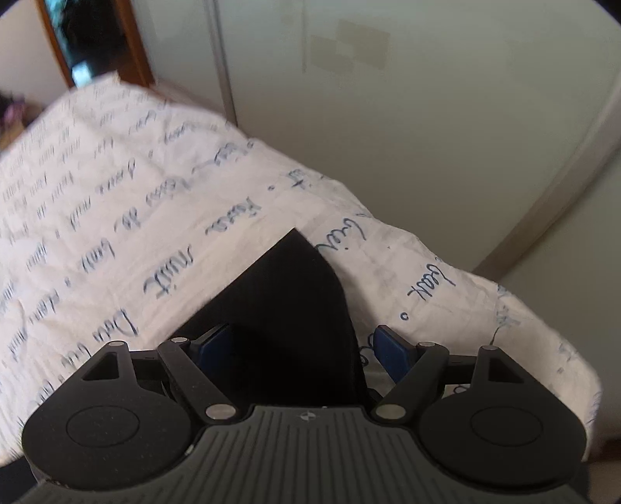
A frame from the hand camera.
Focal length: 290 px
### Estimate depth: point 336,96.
Somewhere near 0.424 metres.

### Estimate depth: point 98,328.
Somewhere near 0.157 metres.

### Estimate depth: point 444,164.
Somewhere near 0.369 metres.

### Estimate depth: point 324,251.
Somewhere near 0.179 metres.

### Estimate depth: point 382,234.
Somewhere near 0.189 metres.

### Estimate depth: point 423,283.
Somewhere near 0.170 metres.

